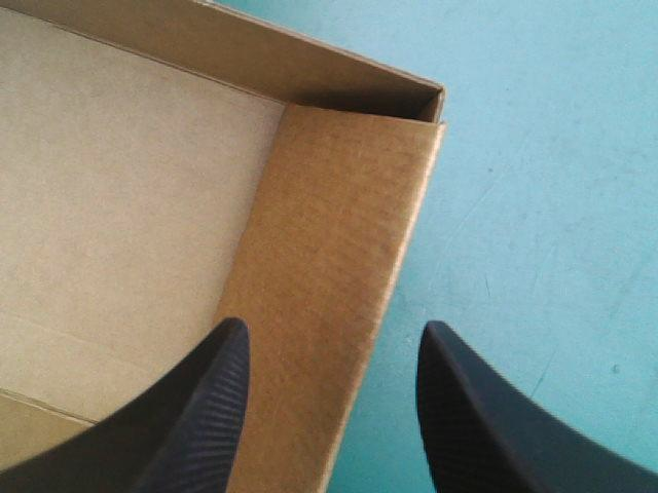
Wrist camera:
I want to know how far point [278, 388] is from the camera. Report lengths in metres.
0.166 m
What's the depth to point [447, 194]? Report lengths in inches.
9.6 in
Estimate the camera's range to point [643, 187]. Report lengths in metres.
0.246 m
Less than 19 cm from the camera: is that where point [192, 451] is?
Yes
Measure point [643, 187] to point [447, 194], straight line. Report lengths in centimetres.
9.4 cm
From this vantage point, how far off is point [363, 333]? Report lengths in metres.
0.136 m
